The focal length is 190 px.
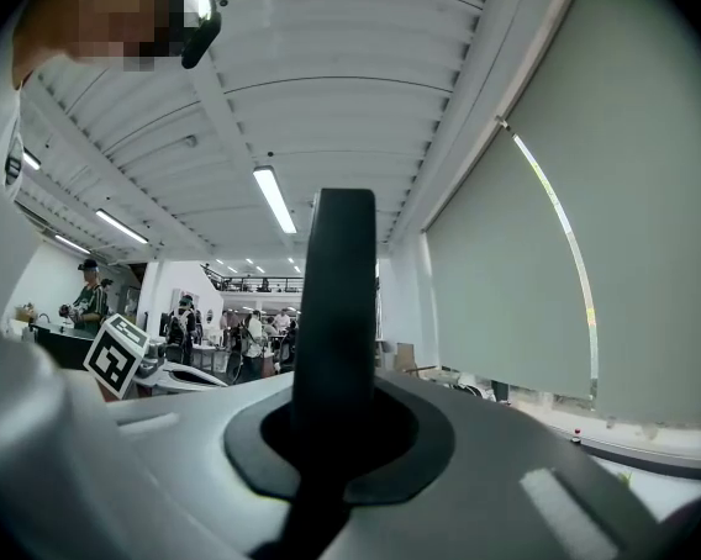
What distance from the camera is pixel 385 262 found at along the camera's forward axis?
417.8 centimetres

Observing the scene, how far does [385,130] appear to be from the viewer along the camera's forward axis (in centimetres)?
146.7

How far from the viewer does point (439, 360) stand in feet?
6.842

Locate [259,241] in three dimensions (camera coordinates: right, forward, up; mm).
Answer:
(-1839, 3516, 789)

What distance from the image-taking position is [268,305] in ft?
16.914

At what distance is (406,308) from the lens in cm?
283.6

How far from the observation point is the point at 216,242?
3389 millimetres

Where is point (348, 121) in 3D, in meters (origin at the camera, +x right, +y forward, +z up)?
(-0.014, 1.379, 1.432)

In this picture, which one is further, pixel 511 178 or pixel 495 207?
pixel 495 207

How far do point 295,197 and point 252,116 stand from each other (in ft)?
3.897

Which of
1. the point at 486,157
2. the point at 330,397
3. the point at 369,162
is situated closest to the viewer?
the point at 330,397

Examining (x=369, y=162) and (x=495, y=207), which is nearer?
(x=495, y=207)

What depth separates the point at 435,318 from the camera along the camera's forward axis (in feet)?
7.414

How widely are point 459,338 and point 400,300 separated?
1.453 meters

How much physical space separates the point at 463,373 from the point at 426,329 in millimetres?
733

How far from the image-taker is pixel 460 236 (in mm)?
1716

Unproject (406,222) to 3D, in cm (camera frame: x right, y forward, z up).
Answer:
(84.4, 267.0, 86.3)

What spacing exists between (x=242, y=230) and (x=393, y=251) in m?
2.869

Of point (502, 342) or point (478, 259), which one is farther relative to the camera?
point (478, 259)

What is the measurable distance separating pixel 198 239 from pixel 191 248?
60.5cm

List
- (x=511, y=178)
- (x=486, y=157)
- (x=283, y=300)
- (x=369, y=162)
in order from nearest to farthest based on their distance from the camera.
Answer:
(x=511, y=178) < (x=486, y=157) < (x=369, y=162) < (x=283, y=300)

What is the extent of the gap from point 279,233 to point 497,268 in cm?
307.9

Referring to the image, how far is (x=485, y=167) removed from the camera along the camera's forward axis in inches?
48.45
